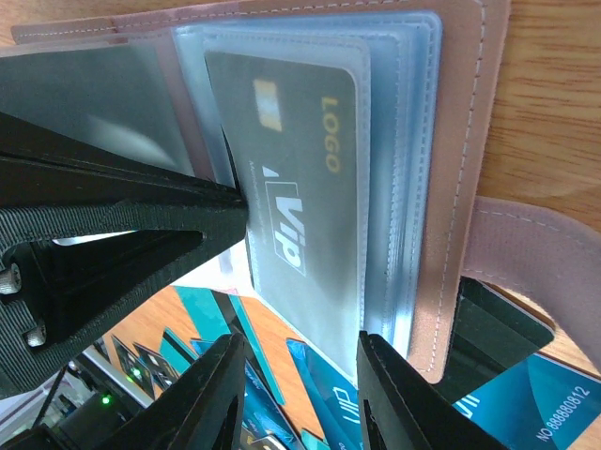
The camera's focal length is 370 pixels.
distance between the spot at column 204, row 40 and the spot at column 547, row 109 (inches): 3.1
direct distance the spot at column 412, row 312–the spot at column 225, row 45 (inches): 3.3
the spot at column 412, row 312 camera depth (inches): 3.9
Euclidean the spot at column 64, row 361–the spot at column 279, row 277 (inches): 2.6
